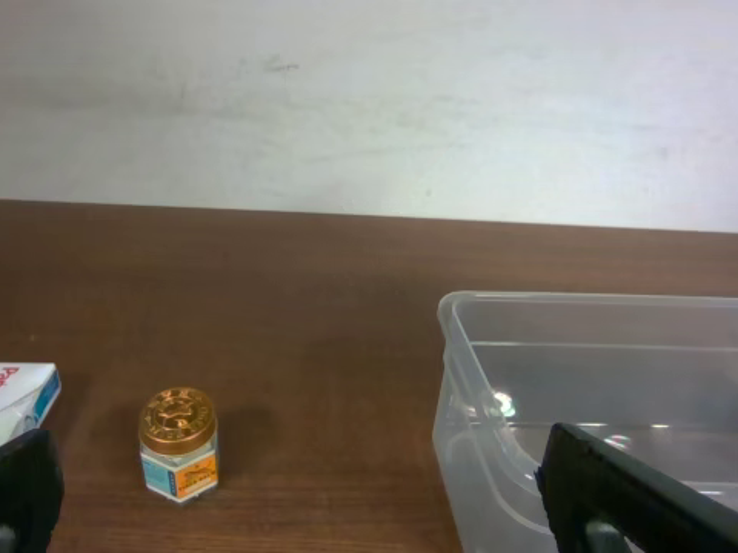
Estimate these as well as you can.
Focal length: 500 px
If the gold lid is the target, which direction of camera turn would worsen the aim, right or left?
right
If the gripper slid straight sideways into the gold lid, which side of the gold lid, as the camera sees it, would take the hit, left or right?
right
